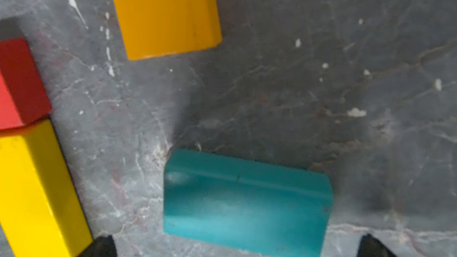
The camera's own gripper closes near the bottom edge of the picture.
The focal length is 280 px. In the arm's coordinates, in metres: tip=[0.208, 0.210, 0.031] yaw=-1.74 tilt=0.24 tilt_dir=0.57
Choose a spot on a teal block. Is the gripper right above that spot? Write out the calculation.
Teal block: at (243, 204)
Going straight down, the gripper lands at: (249, 230)
Gap right in the picture ≈ -0.003 m
Gap up in the picture ≈ 0.010 m
Picture right, in the arm's axes = (cos(yaw), sin(yaw)) = (cos(-1.74), sin(-1.74)) = (-0.168, -0.986)
Picture up, in the arm's axes = (-sin(yaw), cos(yaw)) = (0.986, -0.168)
Move = gap right × picture right + gap up × picture up = -0.003 × (-0.168, -0.986) + 0.010 × (0.986, -0.168) = (0.010, 0.001) m
New position = tip + move = (0.208, 0.210) + (0.010, 0.001) = (0.218, 0.211) m
Distance to move = √(0.010² + 0.001²) = 0.010 m
Lined up (within 0.02 m)? 0.010 < 0.02, so yes
